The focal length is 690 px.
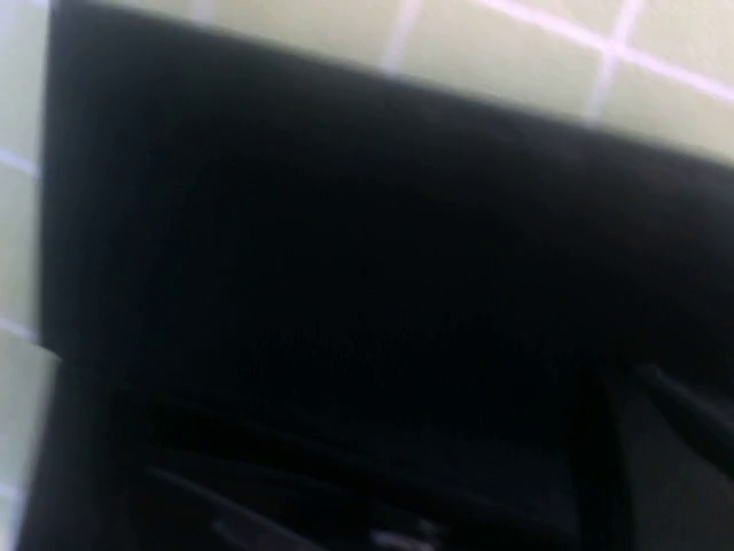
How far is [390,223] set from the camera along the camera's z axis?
0.15 metres

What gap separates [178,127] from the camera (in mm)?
156

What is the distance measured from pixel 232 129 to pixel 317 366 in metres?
0.06

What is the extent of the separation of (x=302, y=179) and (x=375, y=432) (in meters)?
0.06

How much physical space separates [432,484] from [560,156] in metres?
0.08

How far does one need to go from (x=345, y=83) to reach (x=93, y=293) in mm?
77

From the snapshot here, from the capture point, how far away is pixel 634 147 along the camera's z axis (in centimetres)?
15.5

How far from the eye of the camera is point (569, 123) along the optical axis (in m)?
0.16

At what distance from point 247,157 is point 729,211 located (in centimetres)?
10.6

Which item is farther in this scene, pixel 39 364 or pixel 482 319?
pixel 39 364

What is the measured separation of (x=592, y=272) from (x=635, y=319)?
0.55 inches

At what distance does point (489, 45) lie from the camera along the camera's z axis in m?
0.16

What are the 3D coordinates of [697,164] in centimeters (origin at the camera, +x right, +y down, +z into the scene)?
(7.5, -2.6, 15.3)

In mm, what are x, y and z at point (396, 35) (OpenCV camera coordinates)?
(9, -58, 163)

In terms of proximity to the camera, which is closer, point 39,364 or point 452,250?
point 452,250

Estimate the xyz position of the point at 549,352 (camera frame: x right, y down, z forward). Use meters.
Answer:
(0.043, 0.016, 0.154)

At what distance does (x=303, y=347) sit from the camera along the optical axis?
159 mm

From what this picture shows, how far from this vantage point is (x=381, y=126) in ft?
0.50

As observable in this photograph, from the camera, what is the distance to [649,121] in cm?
15.7

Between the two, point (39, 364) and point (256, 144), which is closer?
point (256, 144)

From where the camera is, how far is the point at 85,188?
0.530 feet
